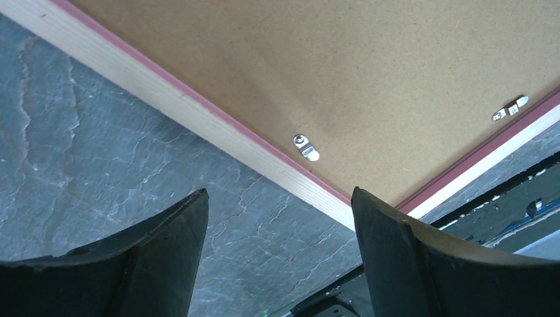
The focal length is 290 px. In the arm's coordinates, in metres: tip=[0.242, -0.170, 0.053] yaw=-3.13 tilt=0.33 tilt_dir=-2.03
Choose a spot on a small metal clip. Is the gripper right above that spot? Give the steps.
Small metal clip: pixel (308, 151)
Where the gripper would land: (273, 161)
Gap right in the image ≈ 0.024 m
Gap up in the image ≈ 0.001 m
Image right, in the arm's axes = (cos(yaw), sin(yaw)) = (cos(-3.13), sin(-3.13)) = (-1.000, -0.012)
Image up, in the arm's axes = (-sin(yaw), cos(yaw)) = (0.012, -1.000)
Move = gap right · image right + gap up · image up = 0.024 · (-1.000, -0.012) + 0.001 · (0.012, -1.000) = (-0.024, -0.001) m
New position = tip + move = (0.242, -0.170) + (-0.024, -0.001) = (0.218, -0.171) m
Distance to move = √((-0.024)² + (-0.001)²) = 0.024 m
Lined up (within 0.02 m)? 0.024 ≥ 0.02, so no
